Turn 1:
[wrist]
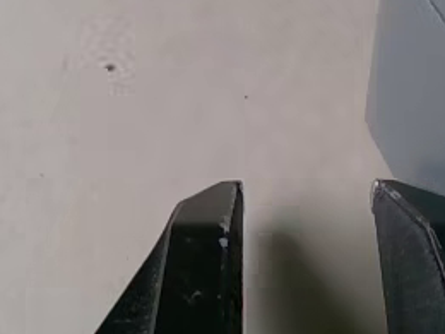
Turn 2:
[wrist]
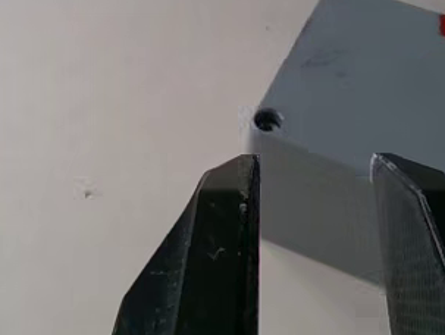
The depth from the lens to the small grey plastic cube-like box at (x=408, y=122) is 15.7 cm.
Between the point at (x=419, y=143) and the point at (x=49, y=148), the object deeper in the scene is the point at (x=49, y=148).
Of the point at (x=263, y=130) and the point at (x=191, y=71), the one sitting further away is the point at (x=191, y=71).
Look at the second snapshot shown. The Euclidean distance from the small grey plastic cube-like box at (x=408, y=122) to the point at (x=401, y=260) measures 8.2 cm.
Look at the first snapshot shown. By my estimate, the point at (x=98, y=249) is 11.0 cm from the camera.
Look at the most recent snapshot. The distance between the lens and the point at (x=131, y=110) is 23.3 cm.
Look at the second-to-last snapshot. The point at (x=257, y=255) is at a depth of 10.7 cm.
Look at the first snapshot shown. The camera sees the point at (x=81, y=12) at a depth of 13.4 cm.
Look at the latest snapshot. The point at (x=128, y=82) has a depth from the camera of 24.0 cm.
